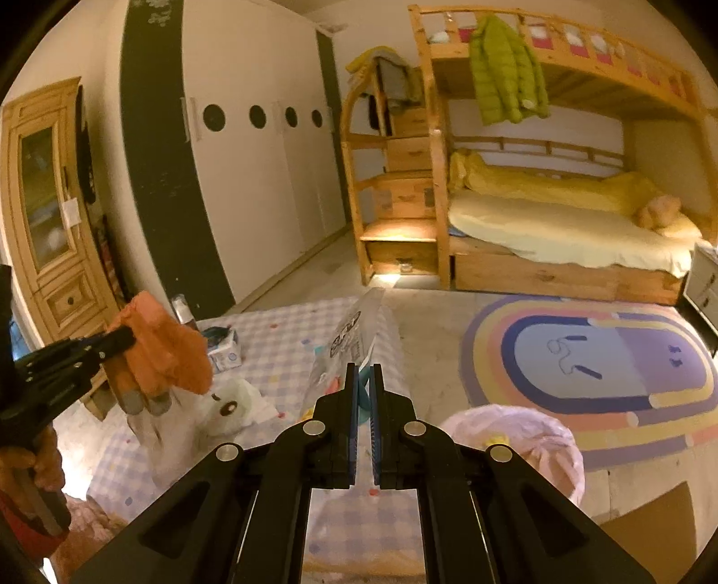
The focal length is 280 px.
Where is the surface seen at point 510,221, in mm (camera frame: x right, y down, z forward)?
(708, -337, 1140)

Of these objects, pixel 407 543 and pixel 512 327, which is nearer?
pixel 407 543

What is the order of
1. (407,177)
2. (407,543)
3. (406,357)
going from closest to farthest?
(407,543), (406,357), (407,177)

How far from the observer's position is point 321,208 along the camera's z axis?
7.399 ft

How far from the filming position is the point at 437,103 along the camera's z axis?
3.518 feet

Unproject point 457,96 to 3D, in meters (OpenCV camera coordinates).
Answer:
(0.883, -1.804, 1.977)

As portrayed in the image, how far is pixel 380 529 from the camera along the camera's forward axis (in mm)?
177

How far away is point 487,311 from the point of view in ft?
3.832

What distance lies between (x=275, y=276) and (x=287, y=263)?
16.0cm

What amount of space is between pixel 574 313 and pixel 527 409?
3.059 feet

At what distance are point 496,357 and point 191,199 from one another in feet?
4.945

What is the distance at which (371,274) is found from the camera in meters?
1.660

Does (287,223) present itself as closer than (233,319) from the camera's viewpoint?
No

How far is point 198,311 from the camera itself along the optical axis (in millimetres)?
1235

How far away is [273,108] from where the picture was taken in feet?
5.073

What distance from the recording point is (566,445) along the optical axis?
1.036 ft

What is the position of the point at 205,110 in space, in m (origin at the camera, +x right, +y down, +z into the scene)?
(-0.805, -0.965, 1.071)

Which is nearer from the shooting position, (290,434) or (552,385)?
(290,434)

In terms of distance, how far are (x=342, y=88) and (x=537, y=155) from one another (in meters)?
1.988

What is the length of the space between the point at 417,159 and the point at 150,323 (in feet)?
6.468

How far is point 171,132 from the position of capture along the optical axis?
927 mm

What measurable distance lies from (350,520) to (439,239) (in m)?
1.264

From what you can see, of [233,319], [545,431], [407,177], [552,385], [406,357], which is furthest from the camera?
[407,177]
